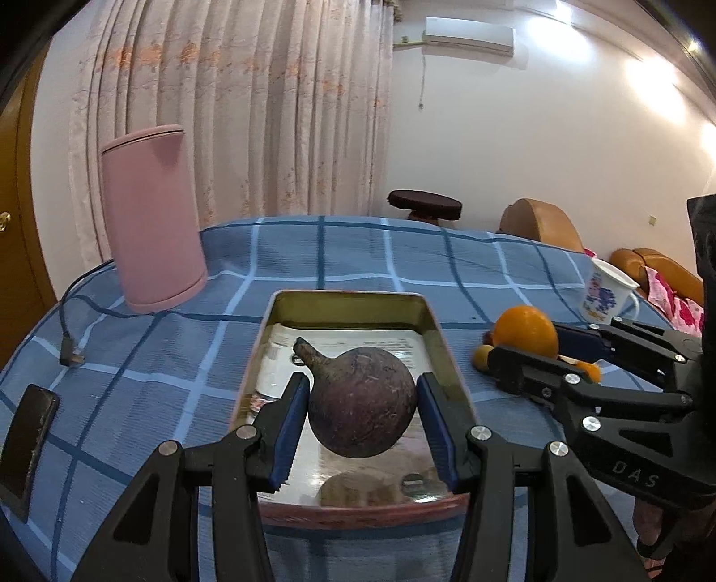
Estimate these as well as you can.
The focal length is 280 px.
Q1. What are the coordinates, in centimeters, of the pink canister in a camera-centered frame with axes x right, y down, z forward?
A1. (-23.9, -10.2, 23.8)

